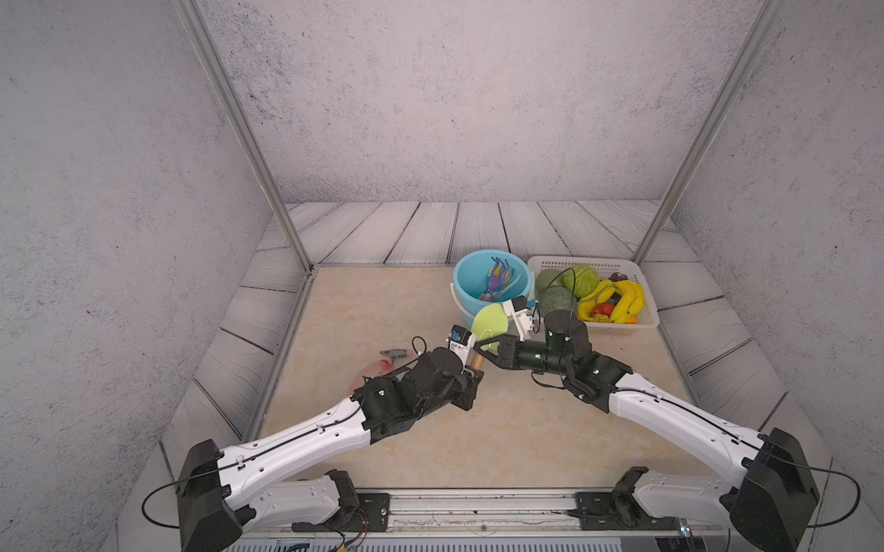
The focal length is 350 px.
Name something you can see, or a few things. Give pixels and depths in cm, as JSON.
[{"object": "yellow banana bunch", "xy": [631, 301], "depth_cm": 97.4}, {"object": "red tomato", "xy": [607, 309], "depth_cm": 99.2}]
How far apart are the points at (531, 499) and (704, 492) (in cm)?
36.5
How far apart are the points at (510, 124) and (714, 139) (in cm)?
52.9
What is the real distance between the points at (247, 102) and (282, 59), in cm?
14.9
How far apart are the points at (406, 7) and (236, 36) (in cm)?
37.8
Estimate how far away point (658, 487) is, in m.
0.595
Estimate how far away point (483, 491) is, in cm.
78.3
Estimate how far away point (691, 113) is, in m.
0.883
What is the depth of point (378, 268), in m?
1.241
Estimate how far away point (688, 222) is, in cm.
100.7
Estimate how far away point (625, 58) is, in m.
0.793
